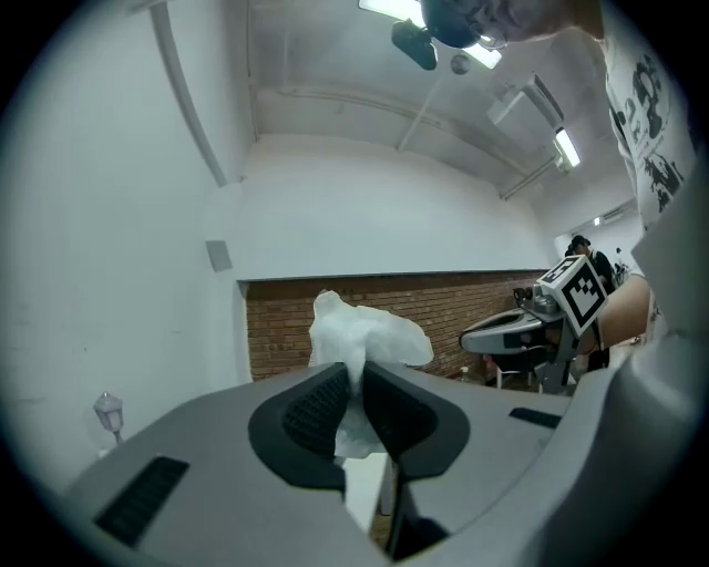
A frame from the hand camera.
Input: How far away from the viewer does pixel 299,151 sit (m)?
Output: 1.677m
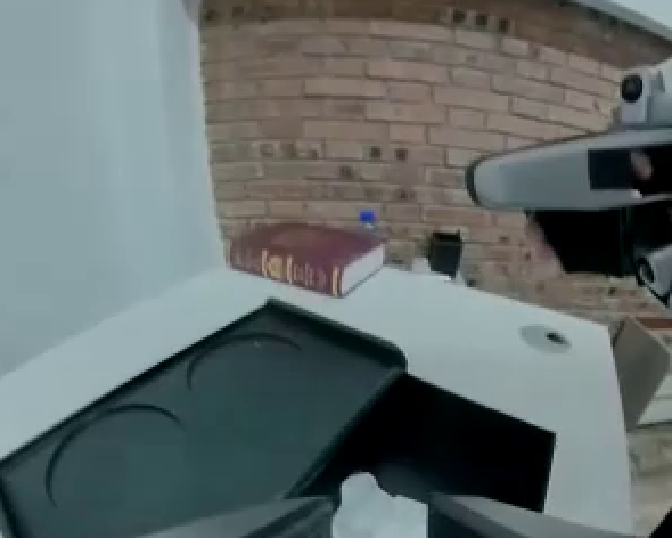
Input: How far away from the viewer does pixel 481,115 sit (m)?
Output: 1.118m
